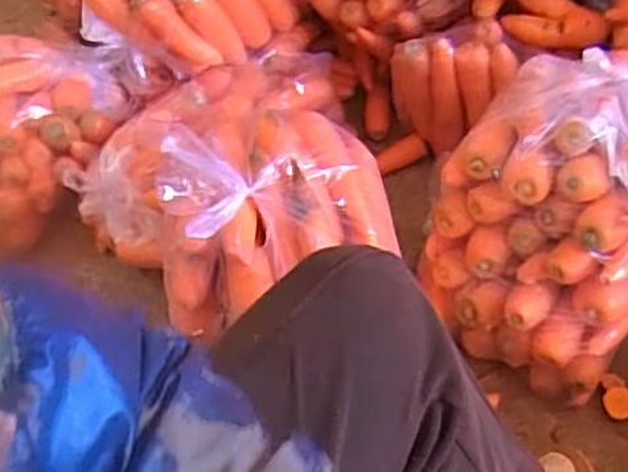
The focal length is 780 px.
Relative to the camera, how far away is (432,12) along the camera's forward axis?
1.10m

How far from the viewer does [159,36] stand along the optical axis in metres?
1.12

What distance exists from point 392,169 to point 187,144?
490mm

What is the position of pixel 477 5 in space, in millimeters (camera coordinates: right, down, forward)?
(221, -310, 1062)

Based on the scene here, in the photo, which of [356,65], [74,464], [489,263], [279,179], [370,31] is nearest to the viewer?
[74,464]

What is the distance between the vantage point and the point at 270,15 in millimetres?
1203

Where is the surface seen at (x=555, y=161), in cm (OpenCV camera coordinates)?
(23.5, -7.2, 75.3)

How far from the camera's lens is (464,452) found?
0.52 meters

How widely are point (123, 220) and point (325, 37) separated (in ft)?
1.51

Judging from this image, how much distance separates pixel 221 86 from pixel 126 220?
0.24 meters

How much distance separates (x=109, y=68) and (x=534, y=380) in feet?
2.54

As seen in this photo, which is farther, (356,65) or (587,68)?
(356,65)

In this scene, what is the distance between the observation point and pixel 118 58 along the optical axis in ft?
3.91

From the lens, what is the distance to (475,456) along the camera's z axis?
20.56 inches

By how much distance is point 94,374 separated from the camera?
0.29 metres

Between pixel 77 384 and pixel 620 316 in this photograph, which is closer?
pixel 77 384

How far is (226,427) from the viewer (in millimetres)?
316

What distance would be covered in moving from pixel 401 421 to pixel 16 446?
256mm

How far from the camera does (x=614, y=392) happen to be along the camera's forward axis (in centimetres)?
87.3

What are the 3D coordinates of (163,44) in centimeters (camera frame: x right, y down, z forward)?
(-21.2, -27.0, 113.3)

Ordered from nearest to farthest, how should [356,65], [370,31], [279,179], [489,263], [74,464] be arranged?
1. [74,464]
2. [279,179]
3. [489,263]
4. [370,31]
5. [356,65]

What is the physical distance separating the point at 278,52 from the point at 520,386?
607 millimetres

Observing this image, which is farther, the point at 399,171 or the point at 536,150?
the point at 399,171
